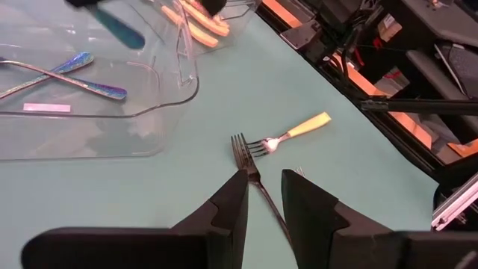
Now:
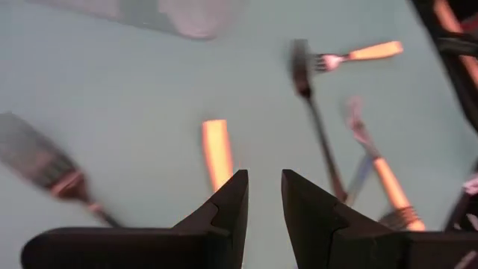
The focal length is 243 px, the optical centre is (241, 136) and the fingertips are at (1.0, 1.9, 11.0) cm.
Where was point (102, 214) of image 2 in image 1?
out of view
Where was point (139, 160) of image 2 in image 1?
out of view
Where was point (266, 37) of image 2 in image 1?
[208, 139]
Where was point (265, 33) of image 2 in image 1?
[206, 135]
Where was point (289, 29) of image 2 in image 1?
[227, 127]
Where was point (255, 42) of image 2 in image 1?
[199, 145]
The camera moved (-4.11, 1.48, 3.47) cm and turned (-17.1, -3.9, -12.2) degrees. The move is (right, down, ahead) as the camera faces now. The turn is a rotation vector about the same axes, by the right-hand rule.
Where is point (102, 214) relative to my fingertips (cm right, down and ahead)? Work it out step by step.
In image 1: out of view, so can't triangulate
Depth by eye ≈ 17.4 cm
Right of the camera = (x − centre x) × depth / focal length = (102 − 241) × 17.4 / 243 = -10.0 cm
Down from the camera = (y − centre y) × depth / focal length = (214 − 136) × 17.4 / 243 = 5.6 cm
From the fingertips = (right, down, depth) − fingertips = (-10.0, 5.6, 17.4) − (1.0, 1.9, 11.0) = (-11.0, 3.7, 6.4) cm
Between the fingers? no
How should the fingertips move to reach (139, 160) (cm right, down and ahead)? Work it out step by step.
In image 1: out of view, so can't triangulate
Depth by eye ≈ 19.3 cm
Right of the camera = (x − centre x) × depth / focal length = (139 − 241) × 19.3 / 243 = -8.1 cm
Down from the camera = (y − centre y) × depth / focal length = (160 − 136) × 19.3 / 243 = 1.9 cm
From the fingertips = (right, down, depth) − fingertips = (-8.1, 1.9, 19.3) − (1.0, 1.9, 11.0) = (-9.1, 0.0, 8.3) cm
Between the fingers? no
